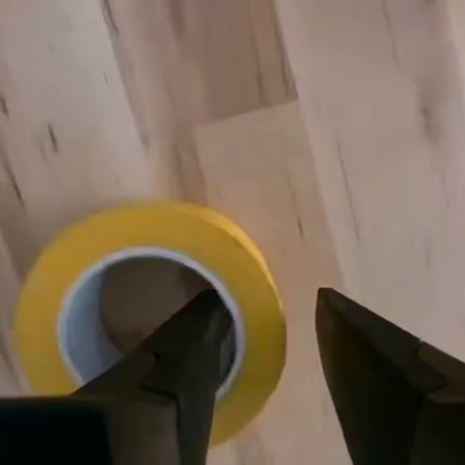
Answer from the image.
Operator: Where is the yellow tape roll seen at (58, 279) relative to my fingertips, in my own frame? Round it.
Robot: Looks like 5 cm to the left, 1 cm up and 1 cm back.
